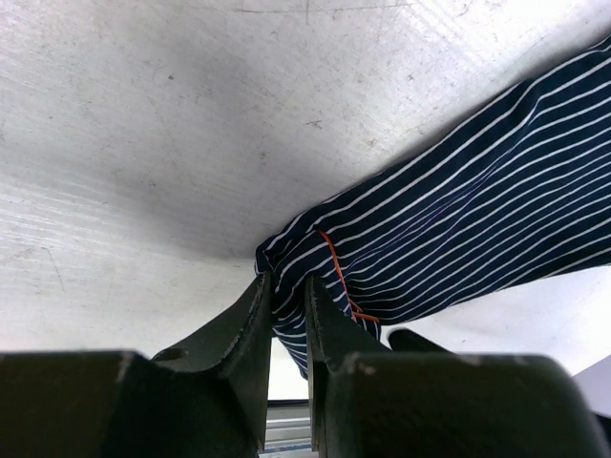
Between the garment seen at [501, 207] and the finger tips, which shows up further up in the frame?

In the frame, the garment seen at [501, 207] appears further up.

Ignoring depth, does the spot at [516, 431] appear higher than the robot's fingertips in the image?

No.

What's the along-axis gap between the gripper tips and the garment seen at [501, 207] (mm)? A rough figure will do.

32 mm in the pointing direction.

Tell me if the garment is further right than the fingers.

Yes.

